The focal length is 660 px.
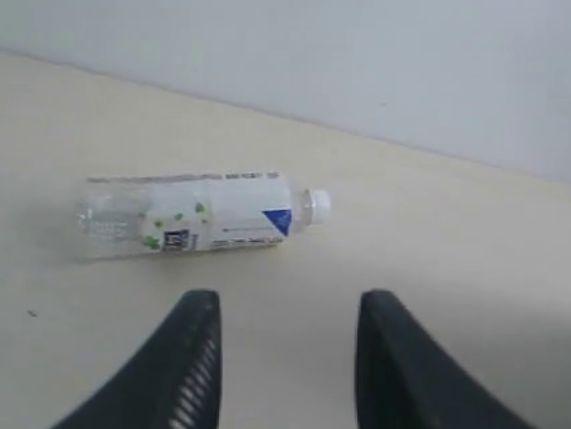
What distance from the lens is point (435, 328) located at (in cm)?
51.7

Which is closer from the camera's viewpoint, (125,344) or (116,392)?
(116,392)

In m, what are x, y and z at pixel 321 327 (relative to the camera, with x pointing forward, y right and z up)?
(0.508, 0.027, -0.084)

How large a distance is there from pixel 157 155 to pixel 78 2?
0.261 meters

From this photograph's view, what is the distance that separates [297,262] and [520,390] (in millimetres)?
195

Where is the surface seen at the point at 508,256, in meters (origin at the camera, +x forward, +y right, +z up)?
(0.597, 0.198, -0.036)

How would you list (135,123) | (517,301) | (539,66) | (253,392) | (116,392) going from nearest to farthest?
(116,392), (253,392), (517,301), (539,66), (135,123)

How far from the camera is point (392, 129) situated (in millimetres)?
756

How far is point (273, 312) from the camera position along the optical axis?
0.517m

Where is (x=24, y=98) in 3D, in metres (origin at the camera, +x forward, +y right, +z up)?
(0.772, -0.306, 0.136)

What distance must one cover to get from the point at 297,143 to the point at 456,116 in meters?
0.177

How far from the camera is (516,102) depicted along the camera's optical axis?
0.689m

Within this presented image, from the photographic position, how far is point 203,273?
54.6 centimetres

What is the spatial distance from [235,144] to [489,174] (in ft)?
0.903

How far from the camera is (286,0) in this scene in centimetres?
71.1

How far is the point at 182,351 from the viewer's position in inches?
3.70

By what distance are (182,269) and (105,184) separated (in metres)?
0.092

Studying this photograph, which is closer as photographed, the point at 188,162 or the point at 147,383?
the point at 147,383

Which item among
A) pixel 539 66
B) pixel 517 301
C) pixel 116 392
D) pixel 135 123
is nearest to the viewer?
pixel 116 392

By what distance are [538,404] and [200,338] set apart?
0.429 metres

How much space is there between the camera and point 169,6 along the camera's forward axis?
0.764m

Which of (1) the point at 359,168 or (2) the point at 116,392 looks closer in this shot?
(2) the point at 116,392

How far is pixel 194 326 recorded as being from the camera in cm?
10.2
